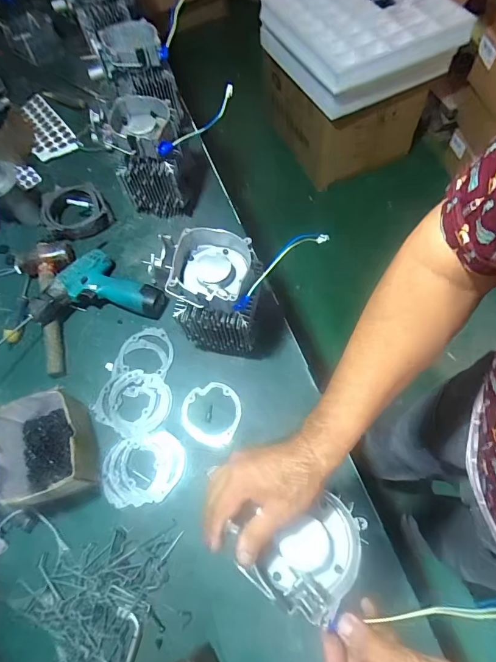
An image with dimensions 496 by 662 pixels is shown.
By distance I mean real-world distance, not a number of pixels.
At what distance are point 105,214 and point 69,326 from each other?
243 millimetres

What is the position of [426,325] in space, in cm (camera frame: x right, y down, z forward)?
(15.2, -0.4, 33.3)

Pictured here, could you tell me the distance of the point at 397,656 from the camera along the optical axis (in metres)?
0.342

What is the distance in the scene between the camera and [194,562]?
57.8cm

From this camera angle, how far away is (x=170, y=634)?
53.4 centimetres

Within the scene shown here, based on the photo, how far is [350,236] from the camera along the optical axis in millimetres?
1799

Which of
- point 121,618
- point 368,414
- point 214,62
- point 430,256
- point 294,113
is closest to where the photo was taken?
point 430,256

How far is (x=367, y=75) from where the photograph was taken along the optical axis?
121.3cm

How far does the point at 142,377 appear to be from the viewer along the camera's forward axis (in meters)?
0.685

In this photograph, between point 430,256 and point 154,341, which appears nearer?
point 430,256

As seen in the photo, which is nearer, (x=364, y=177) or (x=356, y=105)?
(x=356, y=105)

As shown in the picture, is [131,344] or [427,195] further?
[427,195]

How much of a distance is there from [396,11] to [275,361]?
1.316 metres

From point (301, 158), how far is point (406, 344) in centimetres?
180.7

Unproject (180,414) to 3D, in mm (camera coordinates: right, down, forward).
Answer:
(-113, 140, 662)

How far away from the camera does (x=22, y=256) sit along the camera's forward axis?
2.450ft

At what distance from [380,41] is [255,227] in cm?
80.5

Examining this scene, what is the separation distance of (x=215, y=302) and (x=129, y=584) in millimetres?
418

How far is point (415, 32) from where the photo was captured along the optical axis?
1.204 metres

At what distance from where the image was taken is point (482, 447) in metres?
0.344

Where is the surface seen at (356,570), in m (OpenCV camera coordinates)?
(0.106, 0.235, 0.384)

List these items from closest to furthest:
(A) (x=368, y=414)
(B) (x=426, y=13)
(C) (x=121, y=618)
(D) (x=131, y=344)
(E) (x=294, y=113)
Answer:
(A) (x=368, y=414) → (C) (x=121, y=618) → (D) (x=131, y=344) → (B) (x=426, y=13) → (E) (x=294, y=113)

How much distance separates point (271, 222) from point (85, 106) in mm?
966
